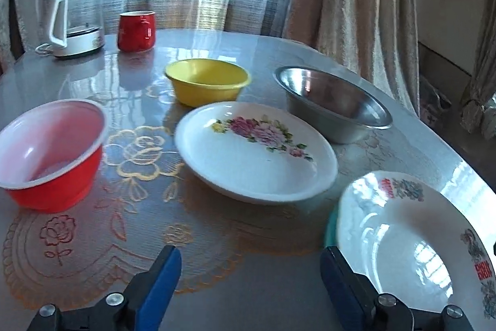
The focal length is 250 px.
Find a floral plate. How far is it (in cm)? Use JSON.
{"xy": [256, 158], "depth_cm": 25.2}
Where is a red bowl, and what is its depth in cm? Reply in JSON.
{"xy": [48, 158], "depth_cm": 18.7}
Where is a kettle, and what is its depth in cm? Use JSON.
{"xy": [75, 20], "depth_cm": 62.7}
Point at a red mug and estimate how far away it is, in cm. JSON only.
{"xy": [136, 30], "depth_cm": 40.9}
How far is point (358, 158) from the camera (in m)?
0.30
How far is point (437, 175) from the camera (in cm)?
33.1
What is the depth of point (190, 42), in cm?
55.7
